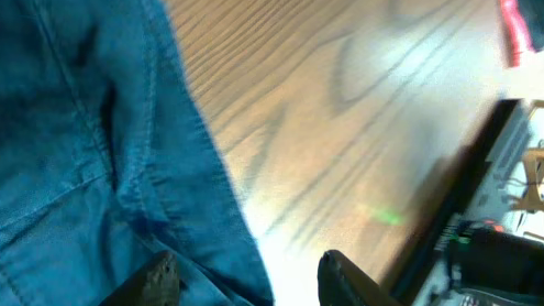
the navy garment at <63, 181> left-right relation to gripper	left
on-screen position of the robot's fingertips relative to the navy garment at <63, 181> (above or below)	below
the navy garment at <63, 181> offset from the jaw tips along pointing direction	2.6 inches
